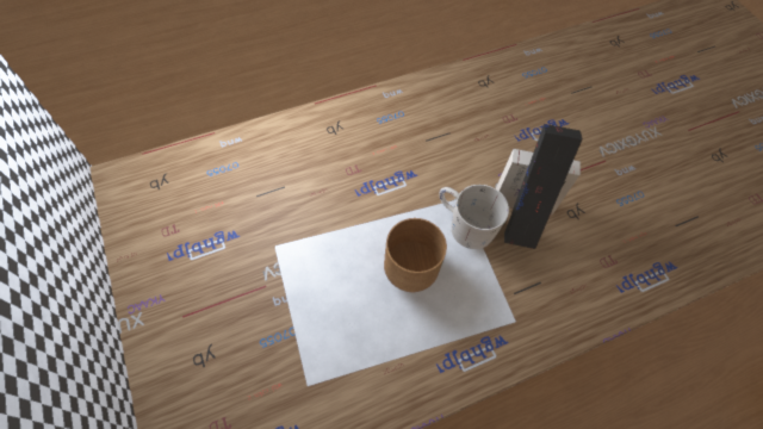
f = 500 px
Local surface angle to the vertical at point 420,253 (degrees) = 90
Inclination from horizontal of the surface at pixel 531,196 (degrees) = 69
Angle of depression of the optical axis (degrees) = 61
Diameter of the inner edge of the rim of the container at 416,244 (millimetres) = 101
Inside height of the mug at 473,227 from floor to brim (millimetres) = 90
